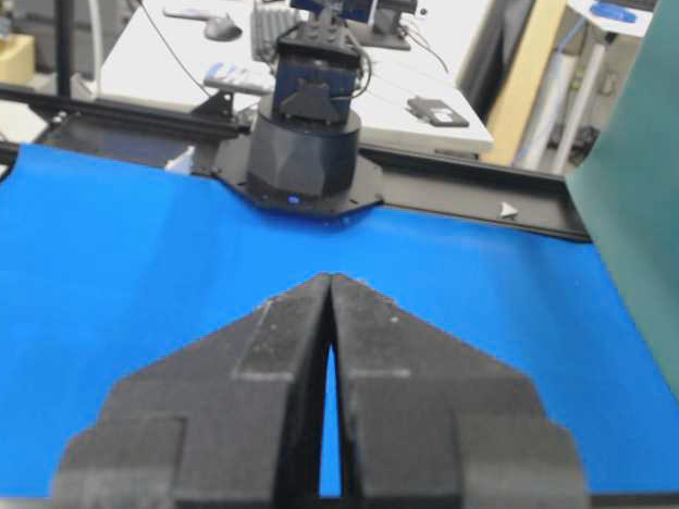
(1) how far is pixel (507, 141) from pixel (15, 457) in real life
Reply in plain English.
Solution: The distance is about 2.248 m.
(2) Pixel (534, 125) — depth? Reply in plain English.
Solution: About 2.451 m from the camera.
(3) Depth estimate for pixel (605, 294), please. Reply in plain English.
Solution: About 0.758 m.
(4) How far from the camera would you say pixel (10, 484) is? Reply in plain English.
Solution: The depth is 0.435 m.
(5) Given pixel (533, 487) and pixel (507, 141), return the one farther from the camera. Reply in plain English.
Solution: pixel (507, 141)
(6) Depth ordering question: pixel (383, 346) in front of pixel (15, 457) relative to the camera?
Solution: Yes
(7) how far away is pixel (534, 125) from pixel (605, 294)
Reply in plain English.
Solution: It comes to 1.804 m.
(8) Measure pixel (10, 484) to pixel (383, 346), straight line. Reply in plain English.
Solution: Looks like 0.414 m.
